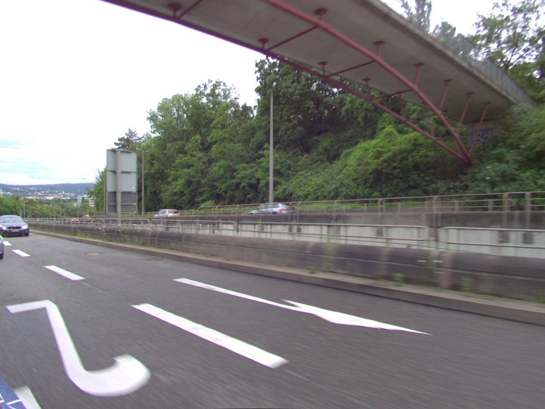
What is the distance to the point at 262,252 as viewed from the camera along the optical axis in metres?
8.70

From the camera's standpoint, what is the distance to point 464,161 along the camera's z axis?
23.6m

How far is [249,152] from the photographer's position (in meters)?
40.2

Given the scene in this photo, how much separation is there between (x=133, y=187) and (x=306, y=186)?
61.7 feet

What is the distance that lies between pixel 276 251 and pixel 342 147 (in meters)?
30.7

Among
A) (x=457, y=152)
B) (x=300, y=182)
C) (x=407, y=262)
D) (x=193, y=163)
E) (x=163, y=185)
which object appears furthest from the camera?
(x=163, y=185)

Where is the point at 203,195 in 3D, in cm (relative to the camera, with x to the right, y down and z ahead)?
(-911, -112, 4453)

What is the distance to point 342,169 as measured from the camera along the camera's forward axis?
104 feet

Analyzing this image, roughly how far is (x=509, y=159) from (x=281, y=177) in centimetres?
2010

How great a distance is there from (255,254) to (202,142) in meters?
43.0

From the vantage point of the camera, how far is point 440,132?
32.4m

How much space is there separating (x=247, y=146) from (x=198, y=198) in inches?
401

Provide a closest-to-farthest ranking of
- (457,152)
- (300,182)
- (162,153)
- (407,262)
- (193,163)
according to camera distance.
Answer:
(407,262) → (457,152) → (300,182) → (193,163) → (162,153)

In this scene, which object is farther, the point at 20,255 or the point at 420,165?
the point at 420,165

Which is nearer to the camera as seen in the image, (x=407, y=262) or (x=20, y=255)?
(x=407, y=262)

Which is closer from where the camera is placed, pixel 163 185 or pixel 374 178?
pixel 374 178

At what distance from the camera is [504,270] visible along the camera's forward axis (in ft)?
17.3

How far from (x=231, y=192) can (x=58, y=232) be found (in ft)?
67.5

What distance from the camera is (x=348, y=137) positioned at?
120 feet

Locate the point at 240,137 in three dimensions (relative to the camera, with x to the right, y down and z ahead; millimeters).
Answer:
(-4288, -8604, 44852)

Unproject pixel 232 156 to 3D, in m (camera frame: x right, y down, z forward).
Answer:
(-5.13, -5.92, 42.67)

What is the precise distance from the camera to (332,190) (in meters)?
29.9

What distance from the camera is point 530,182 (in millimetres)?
19086
